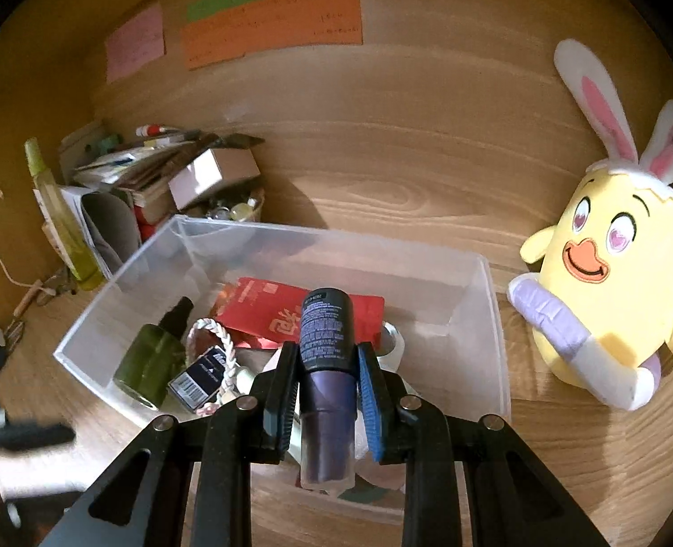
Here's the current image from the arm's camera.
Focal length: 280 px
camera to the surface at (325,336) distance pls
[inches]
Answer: The camera is 4.3 inches from the surface at (325,336).
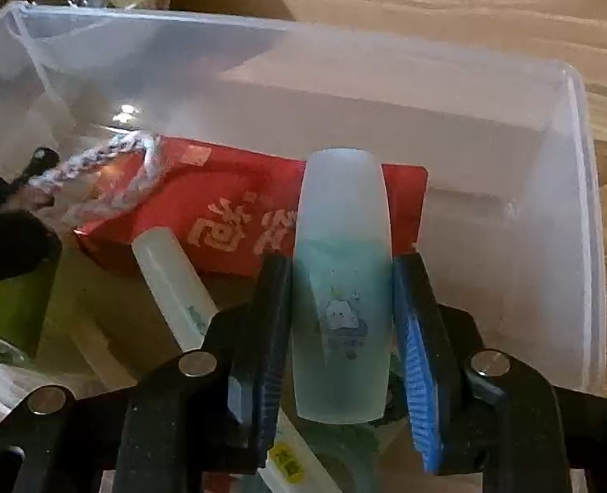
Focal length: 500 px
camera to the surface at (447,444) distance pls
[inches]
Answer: The camera is 2.8 inches from the surface at (447,444).
